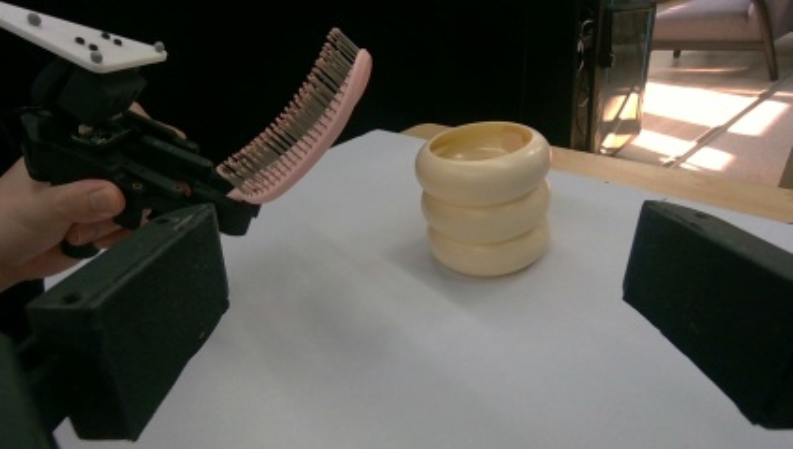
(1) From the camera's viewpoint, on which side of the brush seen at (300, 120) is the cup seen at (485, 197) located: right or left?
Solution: right
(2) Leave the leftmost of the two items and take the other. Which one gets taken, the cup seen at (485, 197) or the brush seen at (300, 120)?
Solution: the cup
